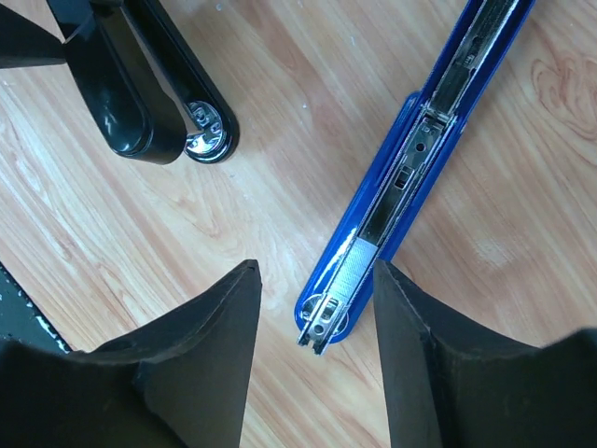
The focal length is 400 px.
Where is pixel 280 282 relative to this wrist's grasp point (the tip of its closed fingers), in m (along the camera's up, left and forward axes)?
(-0.019, 0.012, 0.099)

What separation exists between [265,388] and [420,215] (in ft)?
0.521

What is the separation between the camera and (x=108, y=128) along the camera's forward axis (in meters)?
0.172

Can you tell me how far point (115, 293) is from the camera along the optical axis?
0.943 feet

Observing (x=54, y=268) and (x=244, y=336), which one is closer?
(x=244, y=336)

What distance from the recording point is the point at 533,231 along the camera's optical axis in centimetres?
20.0

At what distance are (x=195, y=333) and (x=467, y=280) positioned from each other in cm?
17.6

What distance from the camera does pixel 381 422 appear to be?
0.256 meters

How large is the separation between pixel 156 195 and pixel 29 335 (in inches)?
6.79

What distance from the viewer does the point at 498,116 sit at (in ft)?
0.623

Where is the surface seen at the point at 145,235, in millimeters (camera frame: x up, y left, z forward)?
(-8, 100, 266)

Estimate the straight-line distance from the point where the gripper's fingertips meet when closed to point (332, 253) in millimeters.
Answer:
67

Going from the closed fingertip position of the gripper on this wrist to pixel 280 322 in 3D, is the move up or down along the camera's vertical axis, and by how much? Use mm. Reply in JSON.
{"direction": "down", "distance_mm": 45}

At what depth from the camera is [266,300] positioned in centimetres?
25.5

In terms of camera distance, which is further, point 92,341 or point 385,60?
point 92,341

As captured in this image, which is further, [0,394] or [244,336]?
[244,336]

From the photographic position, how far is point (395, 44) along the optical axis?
19.4cm

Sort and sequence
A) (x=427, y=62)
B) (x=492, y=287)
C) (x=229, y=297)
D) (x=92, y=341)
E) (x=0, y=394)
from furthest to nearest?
(x=92, y=341) → (x=492, y=287) → (x=427, y=62) → (x=229, y=297) → (x=0, y=394)

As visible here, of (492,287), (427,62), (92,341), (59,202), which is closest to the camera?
(427,62)

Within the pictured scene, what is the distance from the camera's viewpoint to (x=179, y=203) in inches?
9.95

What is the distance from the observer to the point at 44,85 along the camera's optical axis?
0.841ft

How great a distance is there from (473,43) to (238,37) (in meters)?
0.120

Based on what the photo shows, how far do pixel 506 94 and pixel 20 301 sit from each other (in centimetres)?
35.8

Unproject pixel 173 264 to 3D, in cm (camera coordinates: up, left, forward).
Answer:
(-2.7, 8.1, 26.7)

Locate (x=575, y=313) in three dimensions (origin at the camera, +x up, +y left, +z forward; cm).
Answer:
(-4.7, -14.7, 20.5)

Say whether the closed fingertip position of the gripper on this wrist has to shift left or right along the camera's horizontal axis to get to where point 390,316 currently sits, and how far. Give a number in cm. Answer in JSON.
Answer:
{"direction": "right", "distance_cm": 2.4}

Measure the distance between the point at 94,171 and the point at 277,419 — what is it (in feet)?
0.679
